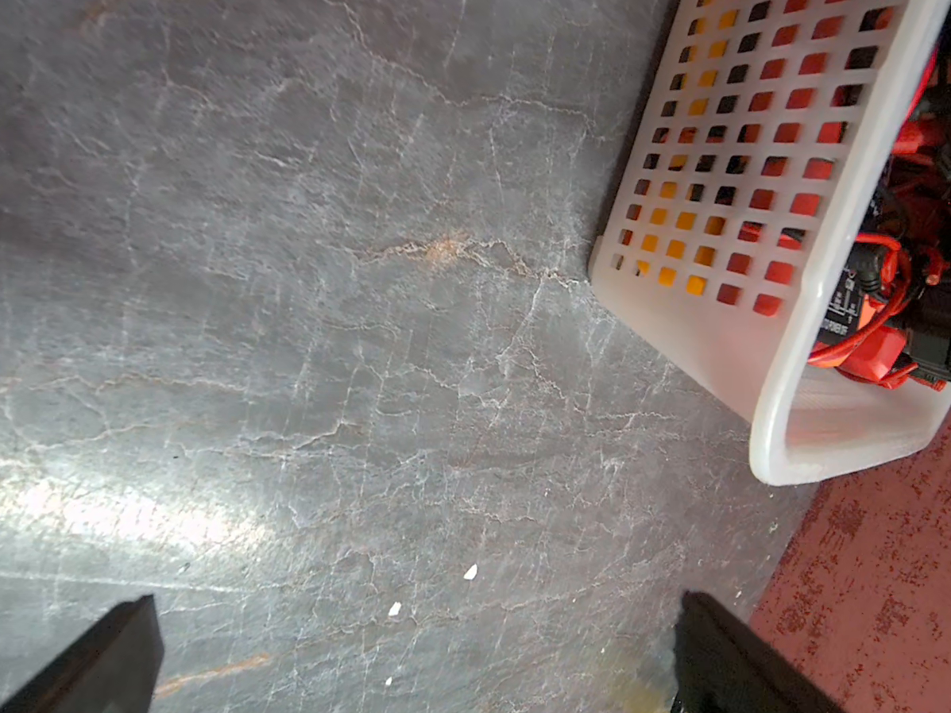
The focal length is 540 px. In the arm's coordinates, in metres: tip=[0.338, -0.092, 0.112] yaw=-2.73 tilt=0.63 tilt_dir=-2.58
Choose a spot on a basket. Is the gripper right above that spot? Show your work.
Basket: at (752, 94)
Going straight down, the gripper lands at: (228, 388)
Offset right in the image ~ 0.175 m
Offset up in the image ~ 0.082 m
Image right, in the arm's axes = (cos(yaw), sin(yaw)) = (cos(-2.73), sin(-2.73)) = (-0.916, -0.400)
Image up, in the arm's axes = (-sin(yaw), cos(yaw)) = (0.400, -0.916)
Move = offset right * image right + offset up * image up = 0.175 * (-0.916, -0.400) + 0.082 * (0.400, -0.916) = (-0.128, -0.145) m
New position = tip + move = (0.338, -0.092) + (-0.128, -0.145) = (0.210, -0.237) m
Length of the move = sqrt((-0.128)**2 + (-0.145)**2) = 0.193 m
Lined up (within 0.02 m)? 0.193 >= 0.02, so no
